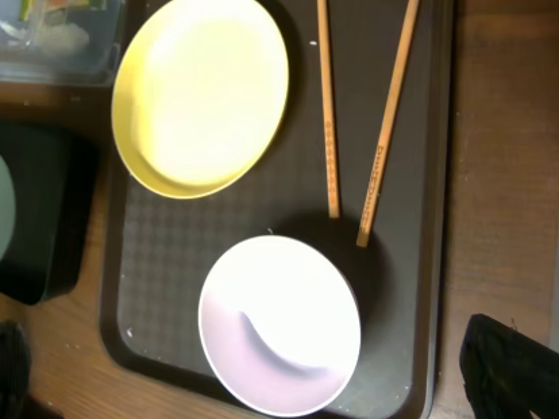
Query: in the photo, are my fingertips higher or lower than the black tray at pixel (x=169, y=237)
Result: lower
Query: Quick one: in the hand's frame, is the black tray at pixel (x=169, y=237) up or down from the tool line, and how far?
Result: down 13.1 centimetres
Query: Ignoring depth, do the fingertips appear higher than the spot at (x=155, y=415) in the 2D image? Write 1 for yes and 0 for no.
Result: 1
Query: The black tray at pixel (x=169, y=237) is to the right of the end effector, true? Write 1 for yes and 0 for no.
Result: 0
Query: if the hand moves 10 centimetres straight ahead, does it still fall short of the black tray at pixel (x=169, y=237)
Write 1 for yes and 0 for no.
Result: 1
